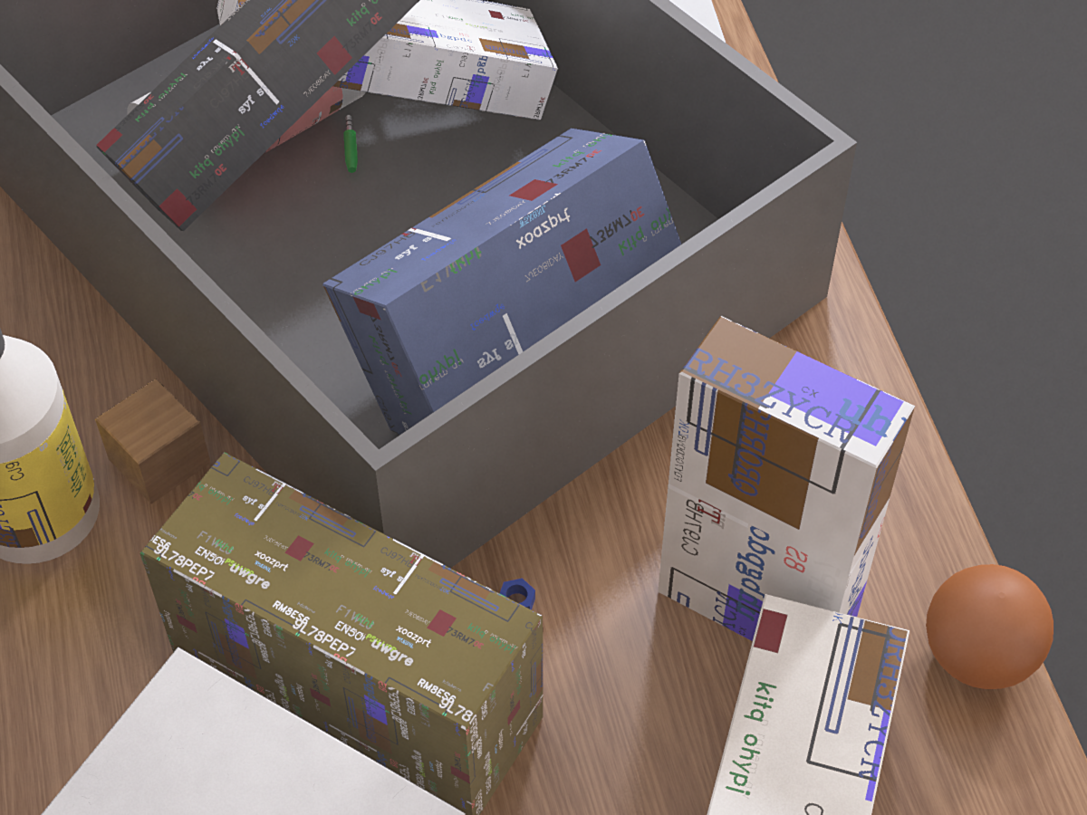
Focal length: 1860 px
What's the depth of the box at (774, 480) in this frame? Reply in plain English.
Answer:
78.1 centimetres or so.
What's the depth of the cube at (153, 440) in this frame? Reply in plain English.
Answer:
91.4 centimetres or so.
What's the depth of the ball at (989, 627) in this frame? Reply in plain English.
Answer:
83.5 centimetres or so.
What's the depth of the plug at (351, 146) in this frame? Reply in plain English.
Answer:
106.8 centimetres or so.
